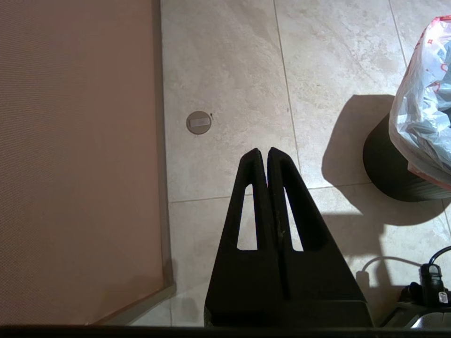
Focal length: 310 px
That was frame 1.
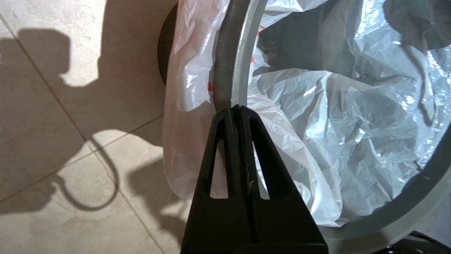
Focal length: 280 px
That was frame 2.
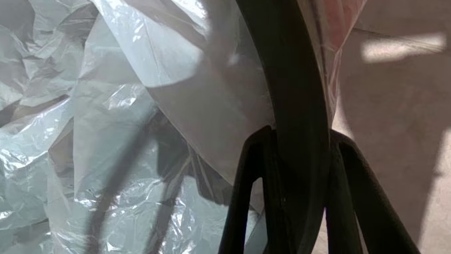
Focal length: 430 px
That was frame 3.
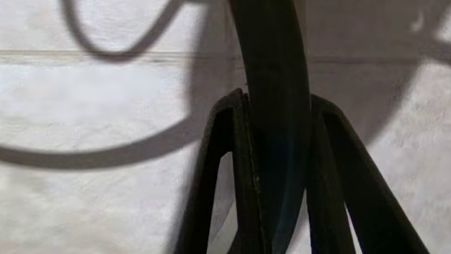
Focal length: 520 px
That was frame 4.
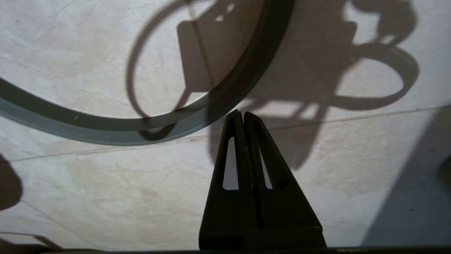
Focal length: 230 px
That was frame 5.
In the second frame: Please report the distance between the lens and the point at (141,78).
15.3 inches.
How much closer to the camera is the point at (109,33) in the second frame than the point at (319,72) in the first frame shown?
16.1 inches.
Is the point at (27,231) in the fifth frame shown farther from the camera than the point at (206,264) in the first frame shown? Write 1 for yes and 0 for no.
0
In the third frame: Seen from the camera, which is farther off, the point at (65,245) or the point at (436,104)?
The point at (436,104).
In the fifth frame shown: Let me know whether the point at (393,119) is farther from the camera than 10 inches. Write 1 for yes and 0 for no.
0
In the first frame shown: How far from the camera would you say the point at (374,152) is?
25.2 inches.
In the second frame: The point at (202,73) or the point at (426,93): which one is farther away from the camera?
The point at (426,93).
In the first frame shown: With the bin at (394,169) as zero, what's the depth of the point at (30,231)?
-12.1 inches.
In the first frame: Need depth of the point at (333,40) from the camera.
31.1 inches.
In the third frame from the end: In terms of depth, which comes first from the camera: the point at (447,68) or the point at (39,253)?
The point at (39,253).
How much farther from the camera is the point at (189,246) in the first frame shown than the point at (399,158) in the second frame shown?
16.1 inches.
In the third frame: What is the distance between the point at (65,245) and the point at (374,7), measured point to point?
11.5 inches.
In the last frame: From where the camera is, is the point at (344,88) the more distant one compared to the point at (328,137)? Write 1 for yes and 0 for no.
0
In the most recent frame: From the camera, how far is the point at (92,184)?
10.9 inches.
